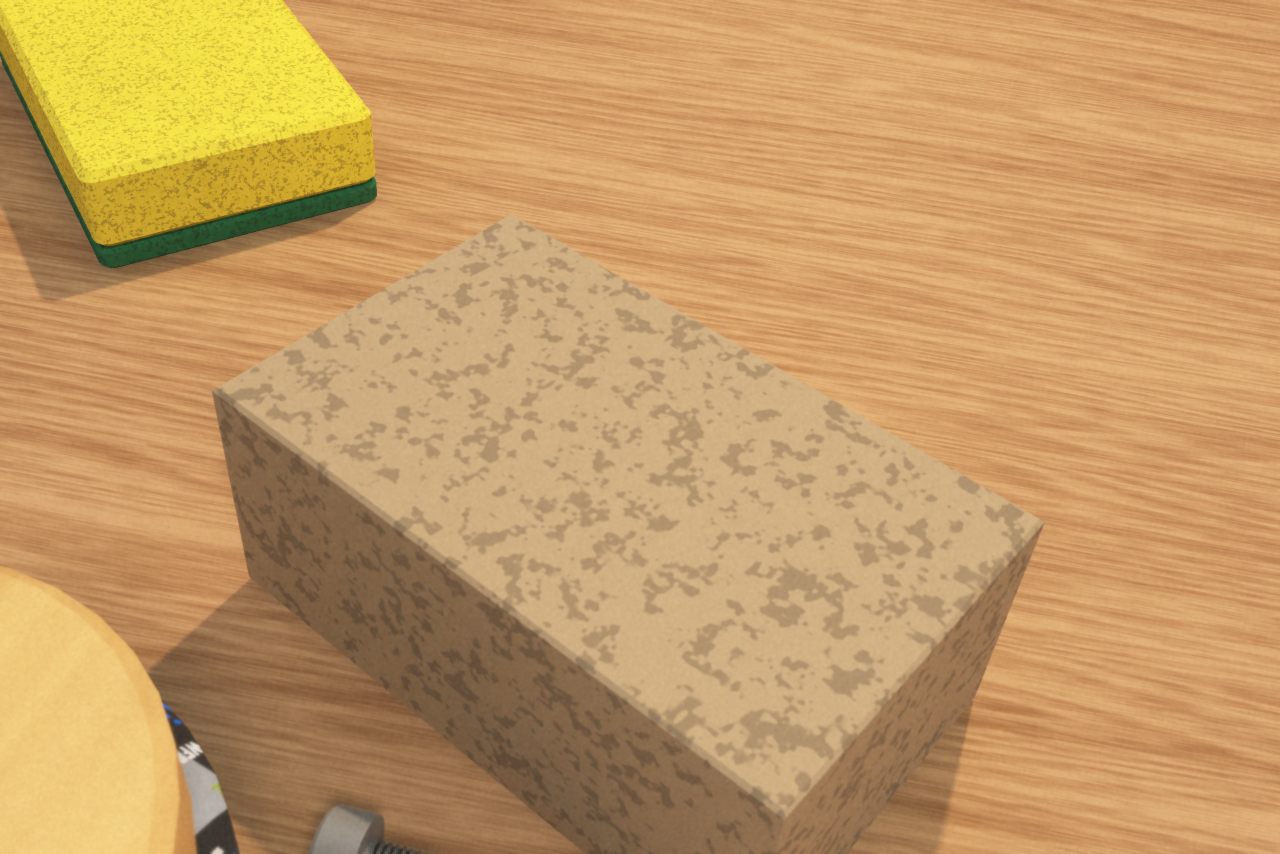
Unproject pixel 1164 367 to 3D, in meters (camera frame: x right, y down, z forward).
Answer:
(0.130, -0.015, 0.344)

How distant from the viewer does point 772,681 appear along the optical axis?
20.4 cm

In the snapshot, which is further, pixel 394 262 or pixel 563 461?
pixel 394 262

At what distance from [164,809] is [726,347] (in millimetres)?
146

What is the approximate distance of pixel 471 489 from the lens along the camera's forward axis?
0.748 feet

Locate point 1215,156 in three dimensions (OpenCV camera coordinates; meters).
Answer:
(0.174, -0.082, 0.418)

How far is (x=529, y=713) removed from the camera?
8.84 inches

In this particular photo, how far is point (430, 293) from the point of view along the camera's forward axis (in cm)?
26.4

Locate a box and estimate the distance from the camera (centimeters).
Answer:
(619, 552), 22.0 centimeters

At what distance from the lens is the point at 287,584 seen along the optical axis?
26.5cm

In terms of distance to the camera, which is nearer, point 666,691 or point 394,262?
point 666,691

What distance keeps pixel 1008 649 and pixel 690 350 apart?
0.090 metres

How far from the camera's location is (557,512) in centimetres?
22.6

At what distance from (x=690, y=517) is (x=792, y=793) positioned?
2.05 inches

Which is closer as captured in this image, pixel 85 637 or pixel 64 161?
pixel 85 637

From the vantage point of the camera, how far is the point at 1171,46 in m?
0.466

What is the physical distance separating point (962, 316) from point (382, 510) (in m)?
0.184

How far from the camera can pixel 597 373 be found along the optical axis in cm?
25.1
